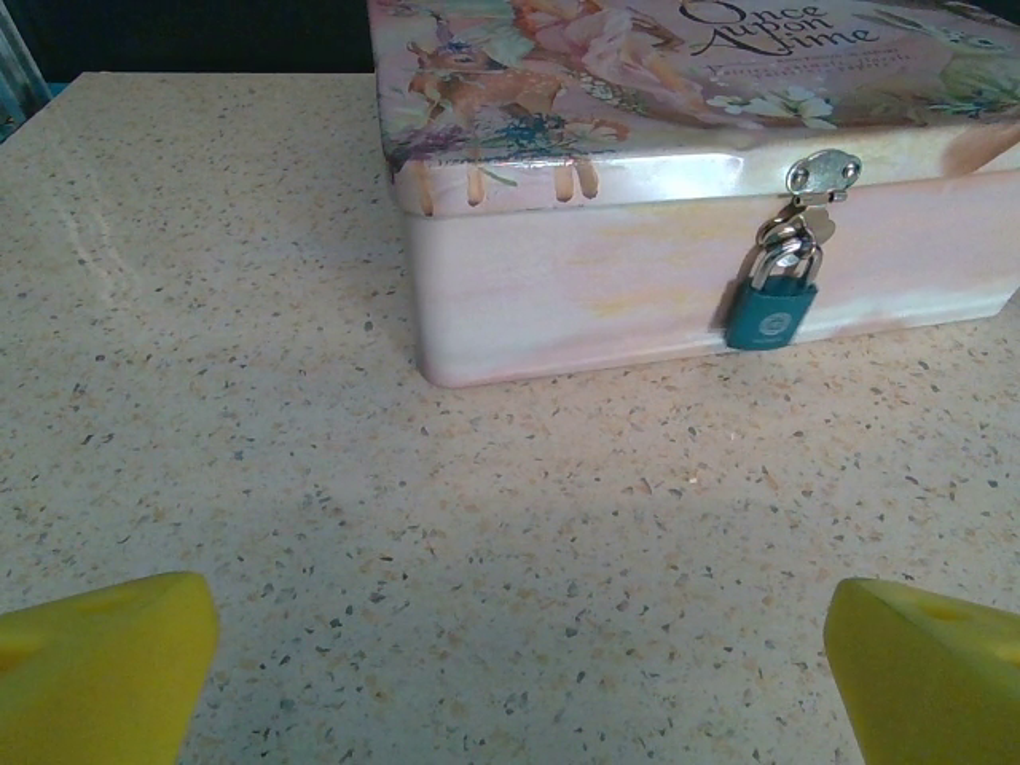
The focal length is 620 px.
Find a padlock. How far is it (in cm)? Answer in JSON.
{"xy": [773, 302], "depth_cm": 20.2}
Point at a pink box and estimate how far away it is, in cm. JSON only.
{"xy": [593, 155], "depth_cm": 16.3}
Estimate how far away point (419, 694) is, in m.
0.15
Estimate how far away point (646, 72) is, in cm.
20.3
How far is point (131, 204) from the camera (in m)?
0.30
